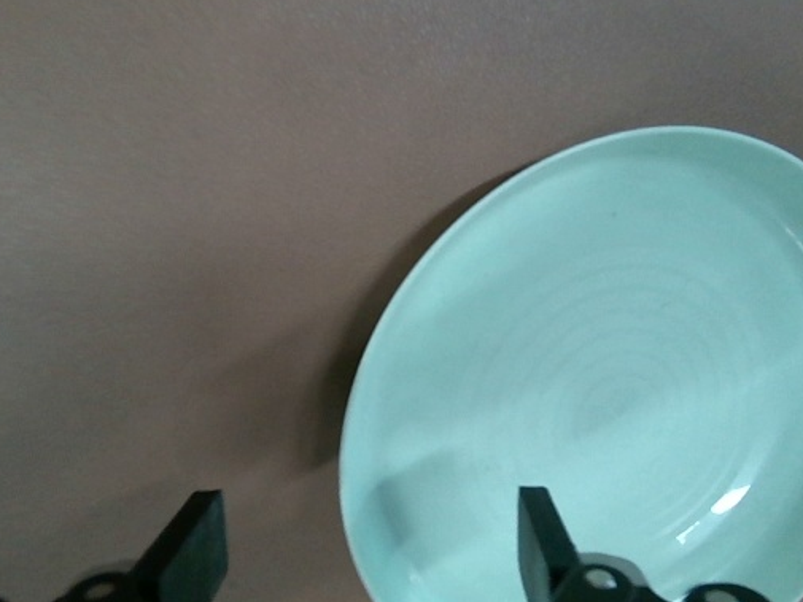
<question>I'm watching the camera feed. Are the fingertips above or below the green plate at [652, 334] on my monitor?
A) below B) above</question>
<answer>A</answer>
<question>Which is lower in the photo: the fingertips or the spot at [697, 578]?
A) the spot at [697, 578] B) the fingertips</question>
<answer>A</answer>
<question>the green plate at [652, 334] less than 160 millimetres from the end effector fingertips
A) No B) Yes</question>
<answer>B</answer>
